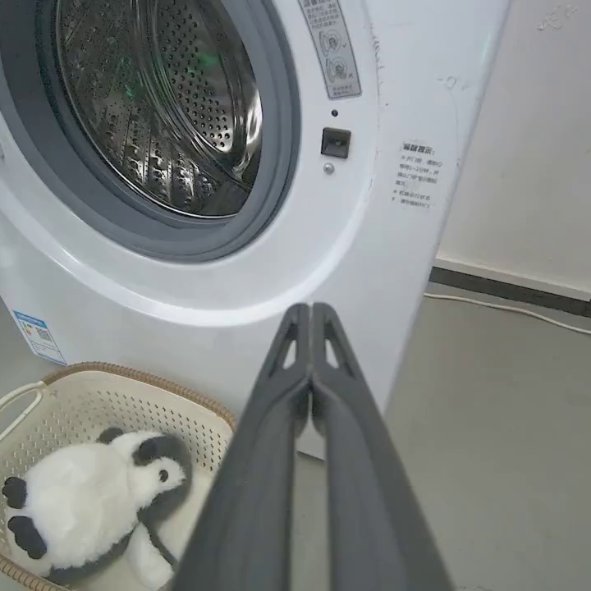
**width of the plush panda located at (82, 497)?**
That'd be about 14.0 centimeters.

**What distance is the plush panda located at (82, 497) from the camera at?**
Close to 44.3 centimeters.

